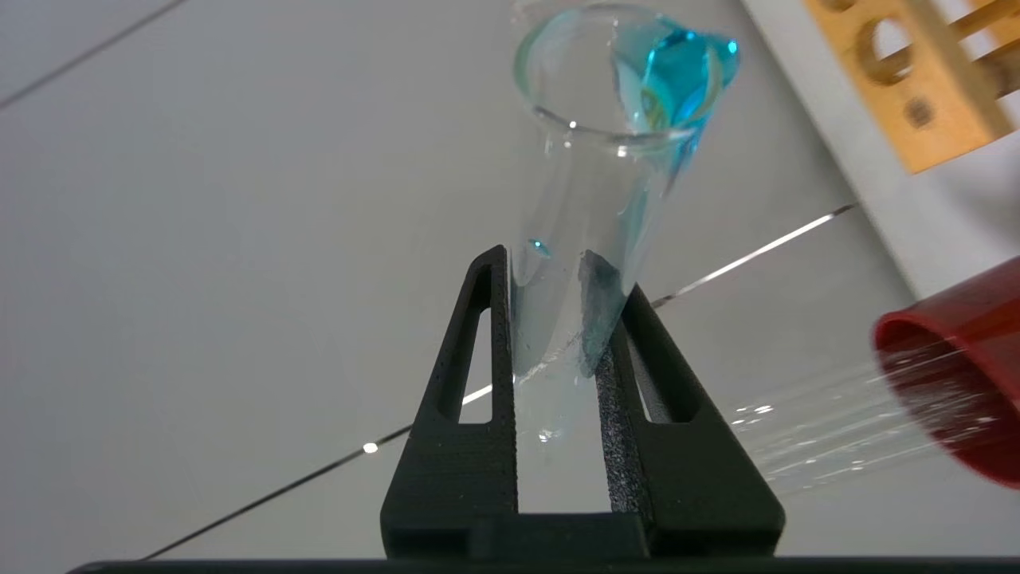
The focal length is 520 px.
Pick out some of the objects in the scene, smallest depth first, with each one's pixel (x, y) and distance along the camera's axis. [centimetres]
- wooden test tube rack: [935, 104], 15.9 cm
- red plastic cup: [974, 322], 20.0 cm

